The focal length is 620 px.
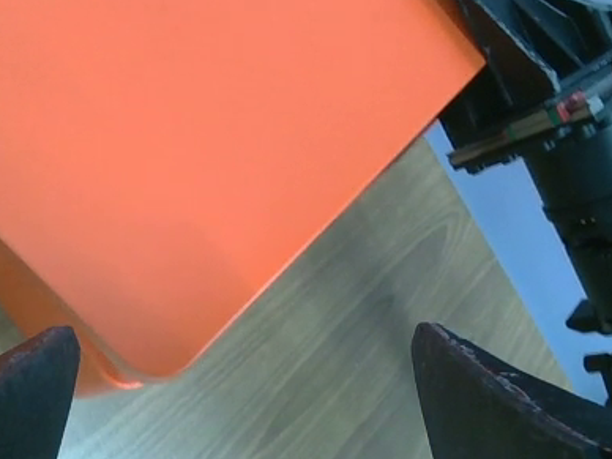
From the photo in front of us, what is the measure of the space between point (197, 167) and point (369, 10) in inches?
4.18

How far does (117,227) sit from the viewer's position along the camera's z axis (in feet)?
0.65

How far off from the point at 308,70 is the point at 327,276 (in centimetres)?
18.1

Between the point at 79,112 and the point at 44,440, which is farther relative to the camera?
the point at 79,112

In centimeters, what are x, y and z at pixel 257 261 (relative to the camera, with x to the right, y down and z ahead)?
(-1.7, 1.1, 20.9)

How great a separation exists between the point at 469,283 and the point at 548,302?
0.12 metres

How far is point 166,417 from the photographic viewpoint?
0.967 feet

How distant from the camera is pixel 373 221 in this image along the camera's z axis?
0.44 meters

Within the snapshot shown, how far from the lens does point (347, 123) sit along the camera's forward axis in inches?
9.38

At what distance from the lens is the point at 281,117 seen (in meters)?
0.23

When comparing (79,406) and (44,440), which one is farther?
(79,406)

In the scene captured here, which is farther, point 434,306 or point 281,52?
point 434,306

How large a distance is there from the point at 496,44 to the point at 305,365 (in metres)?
0.20

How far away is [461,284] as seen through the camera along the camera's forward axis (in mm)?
485

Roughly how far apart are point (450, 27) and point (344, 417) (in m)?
0.22

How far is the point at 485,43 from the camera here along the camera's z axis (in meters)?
0.28

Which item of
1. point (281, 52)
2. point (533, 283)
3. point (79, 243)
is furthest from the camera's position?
point (533, 283)

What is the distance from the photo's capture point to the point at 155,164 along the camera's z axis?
0.680 ft

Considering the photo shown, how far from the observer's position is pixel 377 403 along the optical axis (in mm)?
390

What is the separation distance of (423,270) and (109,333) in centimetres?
31.0

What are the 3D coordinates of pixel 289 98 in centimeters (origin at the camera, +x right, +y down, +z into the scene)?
(-0.7, -4.8, 23.3)

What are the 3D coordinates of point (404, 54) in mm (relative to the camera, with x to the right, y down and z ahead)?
(40, -71, 262)

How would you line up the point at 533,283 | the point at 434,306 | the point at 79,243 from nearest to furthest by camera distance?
the point at 79,243
the point at 434,306
the point at 533,283
